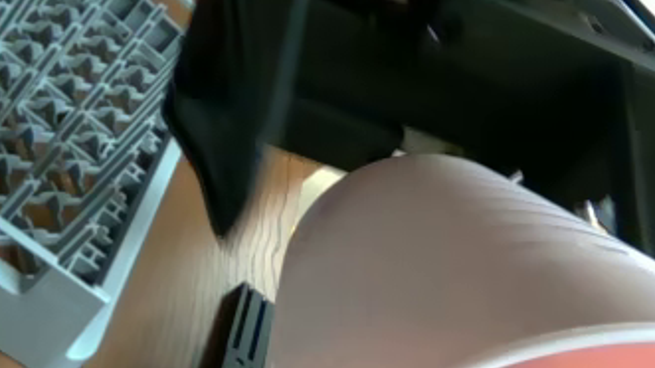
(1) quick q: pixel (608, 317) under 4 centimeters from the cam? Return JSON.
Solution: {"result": false}
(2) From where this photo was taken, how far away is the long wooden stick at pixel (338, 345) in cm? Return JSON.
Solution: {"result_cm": null}
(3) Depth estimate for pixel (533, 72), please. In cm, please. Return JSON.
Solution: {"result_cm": 17.8}
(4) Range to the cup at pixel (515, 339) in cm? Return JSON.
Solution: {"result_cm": 6.4}
